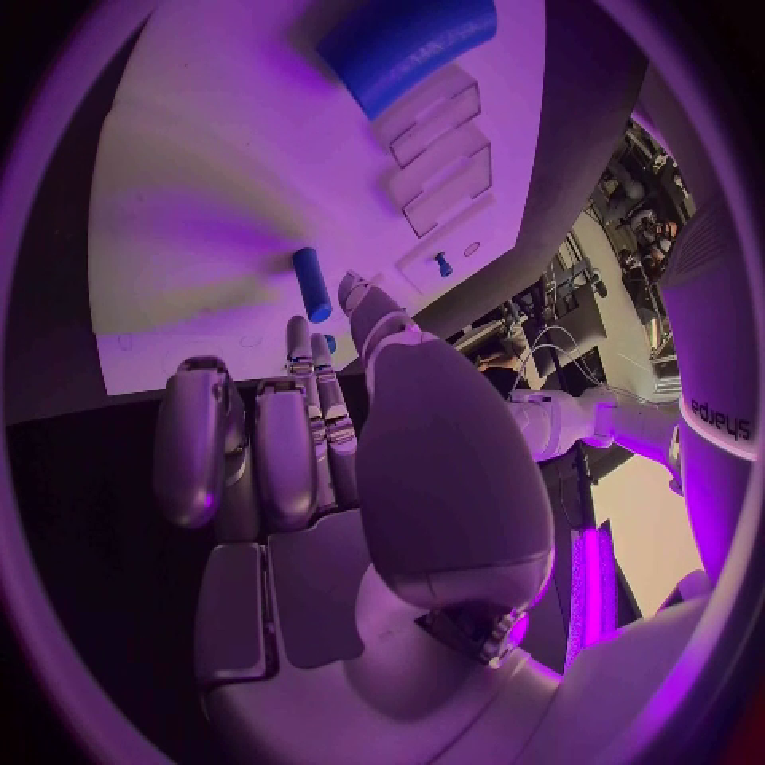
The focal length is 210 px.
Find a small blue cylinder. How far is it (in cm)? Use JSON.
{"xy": [314, 294], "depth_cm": 12.3}
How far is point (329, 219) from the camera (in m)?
0.128
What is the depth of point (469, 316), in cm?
58.6
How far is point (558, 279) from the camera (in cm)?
114.0
